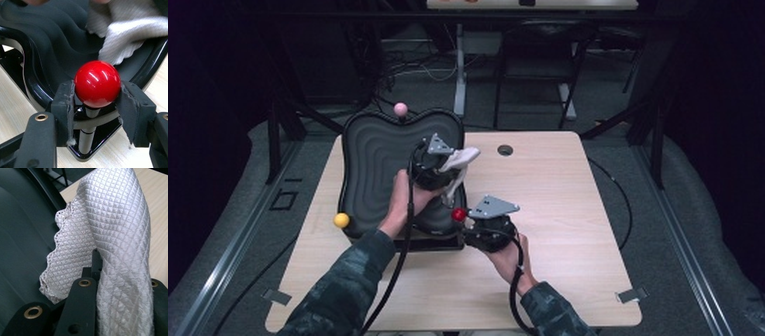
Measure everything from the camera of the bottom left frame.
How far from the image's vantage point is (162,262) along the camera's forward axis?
0.899 feet

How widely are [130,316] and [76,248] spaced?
3.37 inches

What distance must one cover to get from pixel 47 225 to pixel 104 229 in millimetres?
99

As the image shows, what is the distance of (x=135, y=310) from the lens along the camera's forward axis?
61 mm

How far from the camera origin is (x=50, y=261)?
15.5 centimetres

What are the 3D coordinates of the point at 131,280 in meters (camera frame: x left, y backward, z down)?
(-0.021, -0.066, 0.013)

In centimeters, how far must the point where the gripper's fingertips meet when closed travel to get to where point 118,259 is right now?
4.2

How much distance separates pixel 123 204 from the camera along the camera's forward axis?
78mm

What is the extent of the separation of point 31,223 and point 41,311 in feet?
0.41

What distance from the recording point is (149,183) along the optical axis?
0.41 m

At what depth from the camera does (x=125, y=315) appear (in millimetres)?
62

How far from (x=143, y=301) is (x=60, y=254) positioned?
10.2cm

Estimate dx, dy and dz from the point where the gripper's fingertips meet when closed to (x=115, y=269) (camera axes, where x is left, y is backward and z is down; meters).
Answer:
(0.004, 0.043, 0.000)

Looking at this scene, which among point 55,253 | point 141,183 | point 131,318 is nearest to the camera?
point 131,318

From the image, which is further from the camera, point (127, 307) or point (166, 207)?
point (166, 207)

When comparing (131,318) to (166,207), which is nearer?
(131,318)

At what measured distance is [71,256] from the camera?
0.466ft

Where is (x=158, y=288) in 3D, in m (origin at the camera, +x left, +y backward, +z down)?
(-0.038, -0.075, 0.019)

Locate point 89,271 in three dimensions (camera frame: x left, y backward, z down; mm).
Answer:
(-4, -96, 13)

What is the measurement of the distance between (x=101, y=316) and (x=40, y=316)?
25 mm

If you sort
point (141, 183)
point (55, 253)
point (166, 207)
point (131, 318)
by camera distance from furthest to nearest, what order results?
1. point (141, 183)
2. point (166, 207)
3. point (55, 253)
4. point (131, 318)

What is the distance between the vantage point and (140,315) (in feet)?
0.20

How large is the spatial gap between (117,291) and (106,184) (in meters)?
0.06

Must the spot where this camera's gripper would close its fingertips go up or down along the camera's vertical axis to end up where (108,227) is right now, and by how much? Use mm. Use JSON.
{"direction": "up", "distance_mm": 20}

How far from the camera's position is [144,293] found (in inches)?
2.46

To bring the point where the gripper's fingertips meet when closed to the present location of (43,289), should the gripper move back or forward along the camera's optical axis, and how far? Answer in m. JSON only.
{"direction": "forward", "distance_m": 0.041}
